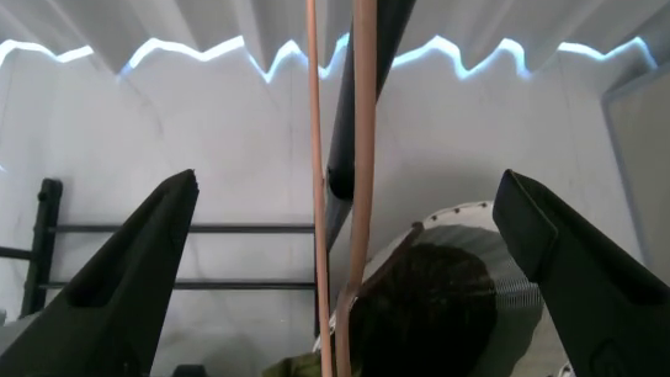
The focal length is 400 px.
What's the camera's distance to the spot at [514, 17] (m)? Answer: 1.009 metres
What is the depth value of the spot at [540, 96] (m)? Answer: 1.208 metres
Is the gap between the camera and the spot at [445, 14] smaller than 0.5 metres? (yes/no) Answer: no
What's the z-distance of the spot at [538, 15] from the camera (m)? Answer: 1.025 metres
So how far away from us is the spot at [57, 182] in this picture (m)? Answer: 1.029 metres
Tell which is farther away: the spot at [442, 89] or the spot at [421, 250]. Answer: the spot at [442, 89]
